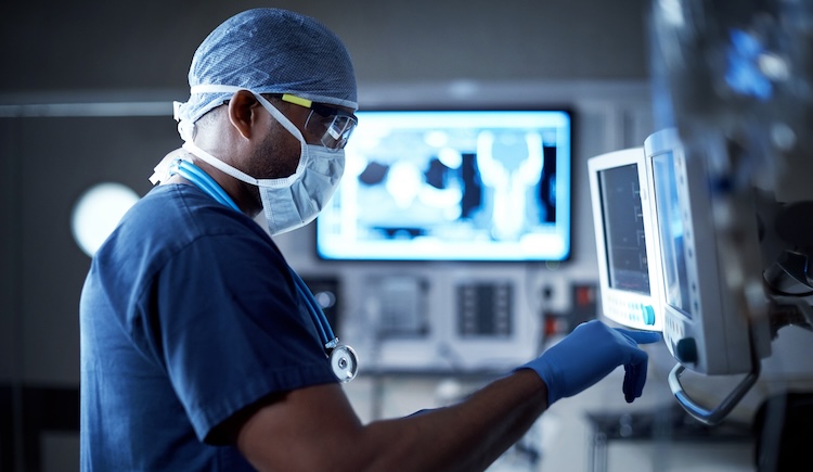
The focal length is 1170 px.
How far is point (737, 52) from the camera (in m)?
1.17
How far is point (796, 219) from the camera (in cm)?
120.3
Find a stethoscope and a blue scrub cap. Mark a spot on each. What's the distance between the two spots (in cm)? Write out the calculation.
Stethoscope: pixel (317, 315), depth: about 148.2 cm
Blue scrub cap: pixel (270, 61), depth: about 149.3 cm
Offset in the image plane: about 32.9 cm
Depth offset = 149.3 - 148.2 = 1.1 cm
Distance = sqrt(offset in the image plane^2 + depth offset^2) = sqrt(32.9^2 + 1.1^2) = 32.9 cm
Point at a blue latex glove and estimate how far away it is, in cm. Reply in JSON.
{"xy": [593, 360], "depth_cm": 142.7}
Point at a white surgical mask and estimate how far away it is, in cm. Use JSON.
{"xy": [289, 189], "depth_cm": 155.4}
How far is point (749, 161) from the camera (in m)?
1.15
